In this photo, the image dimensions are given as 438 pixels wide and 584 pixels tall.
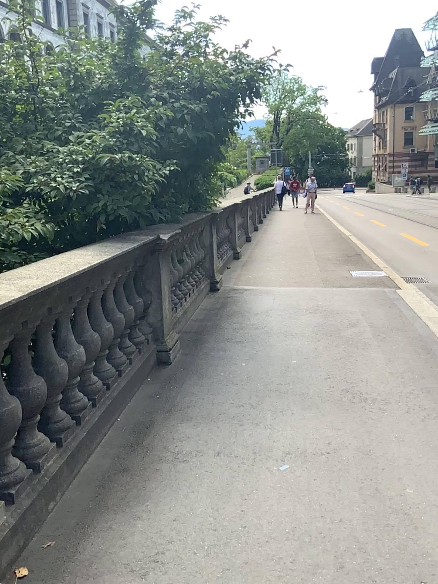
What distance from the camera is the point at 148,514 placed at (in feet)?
8.53

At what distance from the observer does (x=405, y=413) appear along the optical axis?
3602 mm

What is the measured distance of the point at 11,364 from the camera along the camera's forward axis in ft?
7.98

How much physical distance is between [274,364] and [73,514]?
2268mm

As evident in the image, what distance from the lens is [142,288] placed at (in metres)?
4.46

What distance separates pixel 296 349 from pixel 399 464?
1867 millimetres

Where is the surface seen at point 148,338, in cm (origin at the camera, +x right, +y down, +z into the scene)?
(-54, 36, 459)

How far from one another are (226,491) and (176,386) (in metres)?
1.45

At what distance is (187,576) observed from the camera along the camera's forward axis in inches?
87.1

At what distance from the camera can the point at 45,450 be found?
2.74 metres

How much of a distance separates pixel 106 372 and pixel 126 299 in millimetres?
579

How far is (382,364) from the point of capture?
4.44 meters

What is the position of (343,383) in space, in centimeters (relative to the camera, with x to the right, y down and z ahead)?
(85, 63, 410)

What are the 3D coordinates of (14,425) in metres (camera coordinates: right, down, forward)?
(-0.84, 0.55, 2.45)

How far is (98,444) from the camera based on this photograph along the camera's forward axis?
323cm

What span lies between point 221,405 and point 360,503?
1.28 metres

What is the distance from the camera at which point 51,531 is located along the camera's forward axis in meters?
2.49
